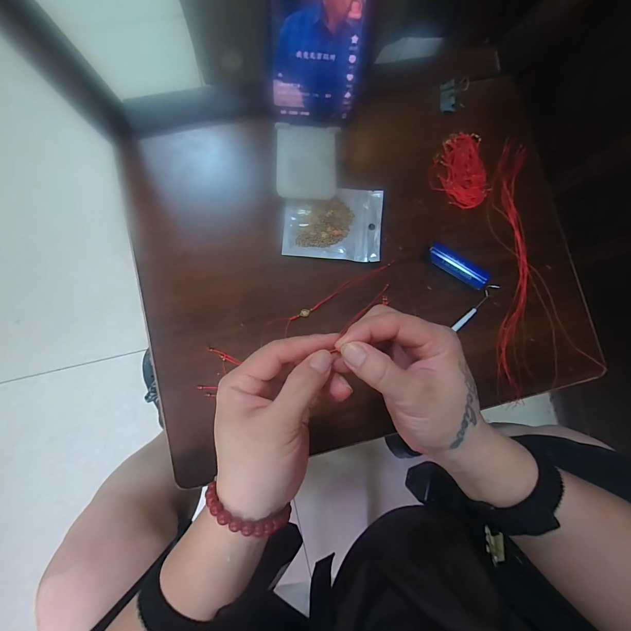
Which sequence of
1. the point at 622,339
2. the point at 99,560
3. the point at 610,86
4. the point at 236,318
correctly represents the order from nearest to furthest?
the point at 99,560
the point at 236,318
the point at 610,86
the point at 622,339

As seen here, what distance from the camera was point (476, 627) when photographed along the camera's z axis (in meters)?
0.311

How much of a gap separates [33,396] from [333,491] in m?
0.690

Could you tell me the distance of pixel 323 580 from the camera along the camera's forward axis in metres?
0.405

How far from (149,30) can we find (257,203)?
54.5 centimetres

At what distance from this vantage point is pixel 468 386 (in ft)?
0.705

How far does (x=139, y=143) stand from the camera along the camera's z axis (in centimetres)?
35.0

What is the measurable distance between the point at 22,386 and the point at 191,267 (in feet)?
2.126

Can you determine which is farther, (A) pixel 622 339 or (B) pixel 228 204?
(A) pixel 622 339

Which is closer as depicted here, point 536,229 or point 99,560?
point 99,560

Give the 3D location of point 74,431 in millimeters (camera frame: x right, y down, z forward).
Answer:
(-522, 252, 702)

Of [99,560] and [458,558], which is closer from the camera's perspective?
[99,560]

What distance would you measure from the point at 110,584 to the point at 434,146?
0.520m

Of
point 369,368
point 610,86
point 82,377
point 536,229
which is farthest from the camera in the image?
point 82,377

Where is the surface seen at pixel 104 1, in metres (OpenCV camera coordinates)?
(-0.359, -0.534, 0.551)

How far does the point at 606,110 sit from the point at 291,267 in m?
0.565

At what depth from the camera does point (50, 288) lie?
719 mm

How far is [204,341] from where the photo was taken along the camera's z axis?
13.35 inches

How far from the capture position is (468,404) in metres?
0.214

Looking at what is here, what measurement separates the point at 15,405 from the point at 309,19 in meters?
0.886

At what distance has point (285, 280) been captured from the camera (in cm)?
35.2

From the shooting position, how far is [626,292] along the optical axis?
0.544 meters

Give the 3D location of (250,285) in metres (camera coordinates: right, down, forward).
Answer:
(-0.071, -0.033, 0.352)
